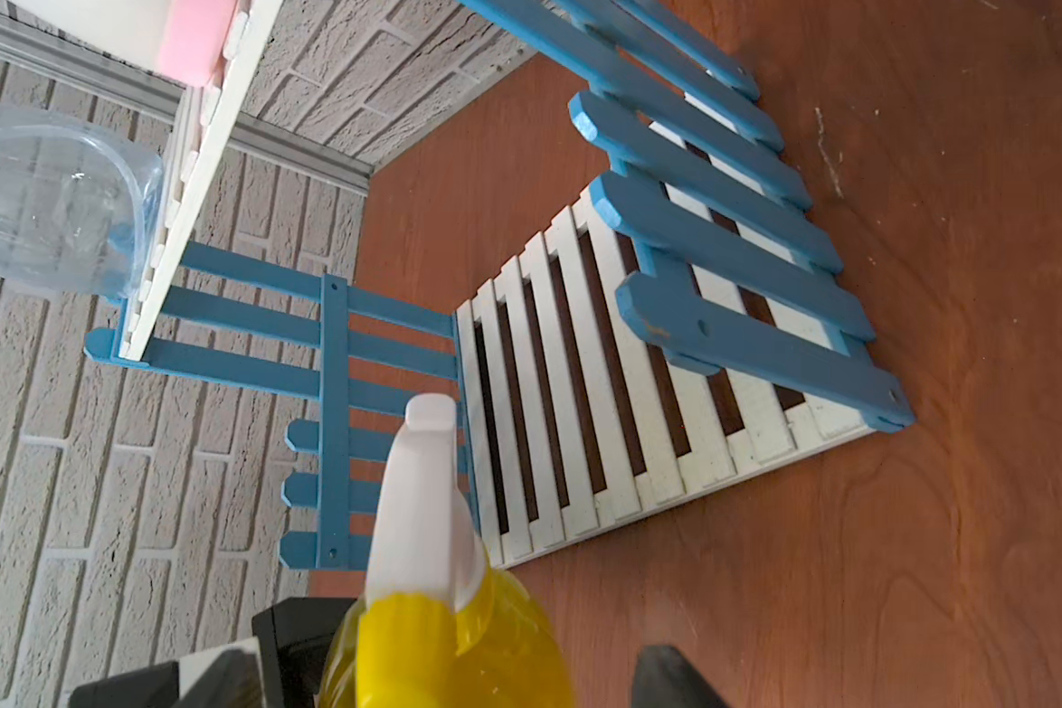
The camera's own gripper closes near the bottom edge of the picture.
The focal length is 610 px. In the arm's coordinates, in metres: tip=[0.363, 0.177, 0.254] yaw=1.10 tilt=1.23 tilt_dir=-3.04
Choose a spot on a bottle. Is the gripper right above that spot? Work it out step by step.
Bottle: pixel (26, 191)
Spot straight below the gripper: (1040, 674)
Offset right in the picture ≈ -0.230 m
Offset up in the picture ≈ 0.197 m
Picture right, in the arm's axes = (cos(yaw), sin(yaw)) = (cos(1.10), sin(1.10)) = (0.454, 0.891)
Picture up, in the arm's axes = (-sin(yaw), cos(yaw)) = (-0.891, 0.454)
Move = offset right · picture right + offset up · picture up = -0.230 · (0.454, 0.891) + 0.197 · (-0.891, 0.454) = (-0.280, -0.115) m
New position = tip + move = (0.363, 0.177) + (-0.280, -0.115) = (0.083, 0.062) m
Distance to move = √((-0.280)² + (-0.115)²) = 0.303 m
Lined up (within 0.02 m)? 0.303 ≥ 0.02, so no
